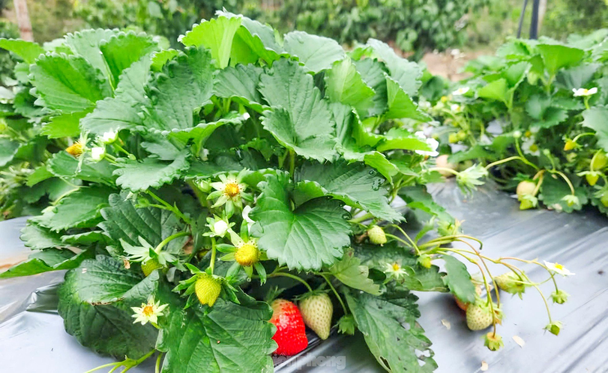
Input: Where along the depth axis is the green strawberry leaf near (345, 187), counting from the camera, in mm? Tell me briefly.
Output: The depth of the green strawberry leaf near (345, 187) is 275 mm.
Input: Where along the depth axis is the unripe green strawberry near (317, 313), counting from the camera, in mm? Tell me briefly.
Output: The depth of the unripe green strawberry near (317, 313) is 300 mm.
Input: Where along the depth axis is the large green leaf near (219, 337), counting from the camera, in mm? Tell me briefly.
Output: The depth of the large green leaf near (219, 337) is 262 mm.
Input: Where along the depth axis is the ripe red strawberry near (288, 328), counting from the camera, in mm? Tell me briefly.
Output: The depth of the ripe red strawberry near (288, 328) is 288 mm.
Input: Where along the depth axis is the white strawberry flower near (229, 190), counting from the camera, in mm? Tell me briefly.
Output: The depth of the white strawberry flower near (229, 190) is 256 mm.
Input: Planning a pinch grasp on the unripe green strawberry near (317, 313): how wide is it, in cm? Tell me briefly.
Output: Width-wise, the unripe green strawberry near (317, 313) comes in at 2.1 cm.
